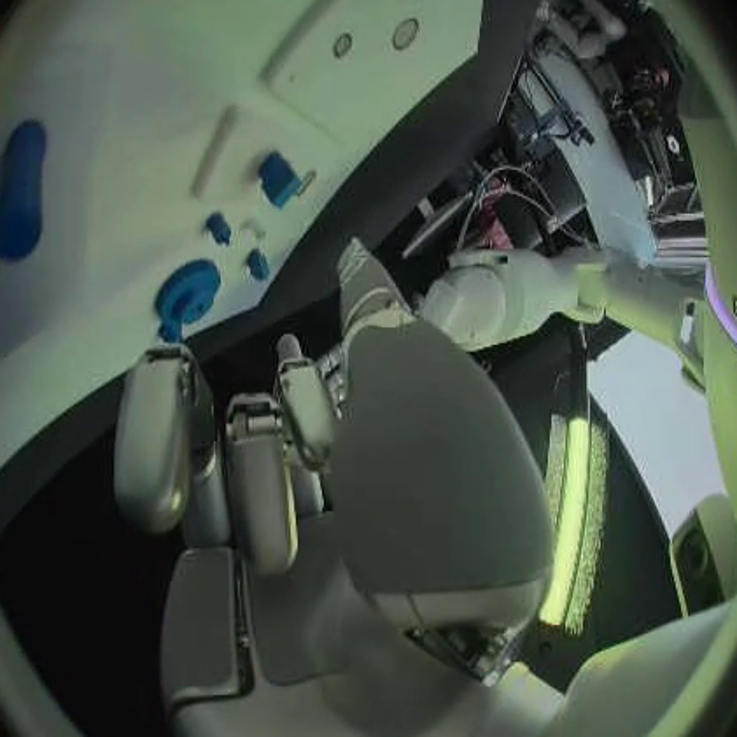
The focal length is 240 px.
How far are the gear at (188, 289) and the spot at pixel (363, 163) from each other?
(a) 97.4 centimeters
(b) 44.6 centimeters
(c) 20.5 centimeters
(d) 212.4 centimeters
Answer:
c
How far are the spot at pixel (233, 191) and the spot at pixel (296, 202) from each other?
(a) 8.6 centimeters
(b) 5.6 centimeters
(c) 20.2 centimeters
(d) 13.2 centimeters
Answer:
a
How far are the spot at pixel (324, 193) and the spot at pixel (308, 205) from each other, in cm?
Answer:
2.0 centimeters
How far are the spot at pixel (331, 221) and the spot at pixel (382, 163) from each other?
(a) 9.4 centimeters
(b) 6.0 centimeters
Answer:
a
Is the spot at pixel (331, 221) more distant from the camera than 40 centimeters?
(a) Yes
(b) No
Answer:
b
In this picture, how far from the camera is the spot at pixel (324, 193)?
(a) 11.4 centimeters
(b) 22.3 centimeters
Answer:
b
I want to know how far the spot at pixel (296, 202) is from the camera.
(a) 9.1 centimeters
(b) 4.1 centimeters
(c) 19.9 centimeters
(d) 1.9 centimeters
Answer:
c
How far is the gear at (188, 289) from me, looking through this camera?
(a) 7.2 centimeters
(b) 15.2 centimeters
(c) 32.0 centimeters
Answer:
b
